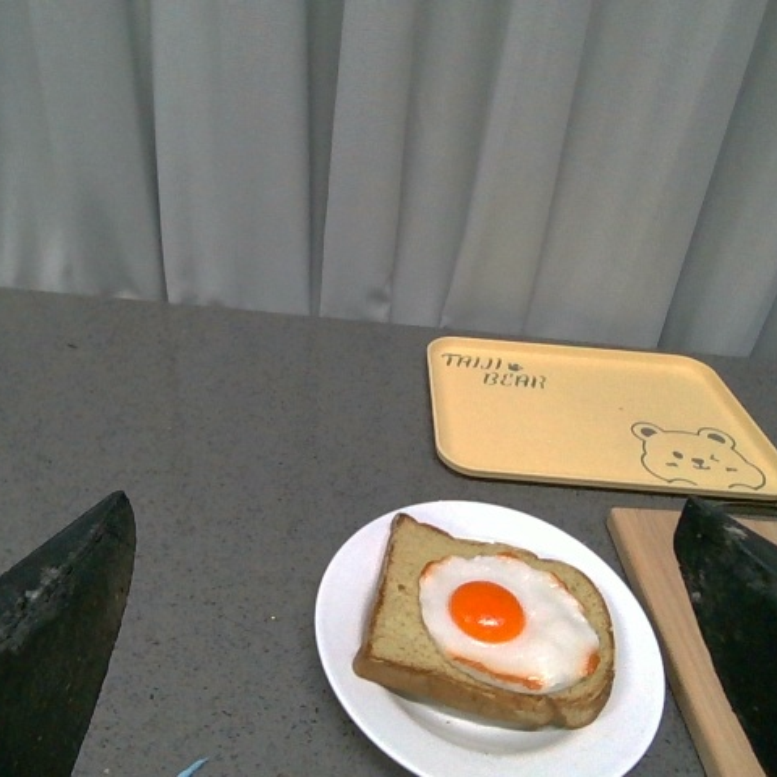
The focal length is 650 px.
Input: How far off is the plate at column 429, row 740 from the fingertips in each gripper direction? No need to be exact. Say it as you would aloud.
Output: Four centimetres right, then twenty-four centimetres down, then twelve centimetres forward
